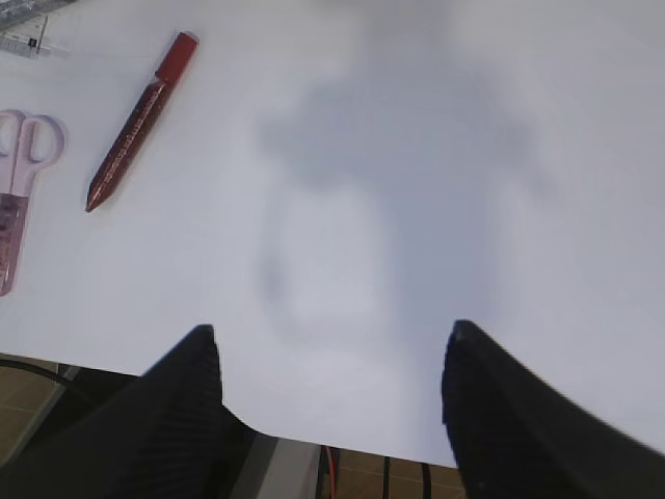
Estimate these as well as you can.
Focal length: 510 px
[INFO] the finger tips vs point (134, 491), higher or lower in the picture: higher
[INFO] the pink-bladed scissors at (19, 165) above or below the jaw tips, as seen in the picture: above
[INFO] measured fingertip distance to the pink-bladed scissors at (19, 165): 31cm
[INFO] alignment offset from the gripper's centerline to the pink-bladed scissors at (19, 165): left by 20cm; down by 3cm
